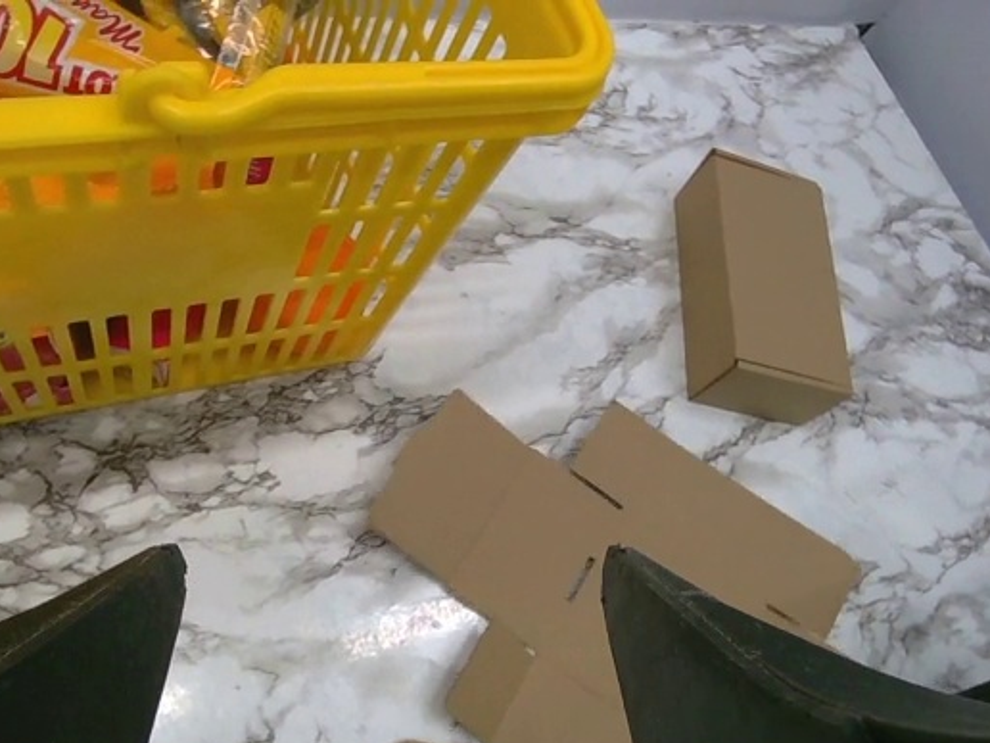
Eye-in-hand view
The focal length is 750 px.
If this image were displayed mirrored, would the box seen at <758, 287> show up on the right or left half? -> left
If the image were cropped to keep only x < width / 2, would the box seen at <758, 287> be cut out? -> yes
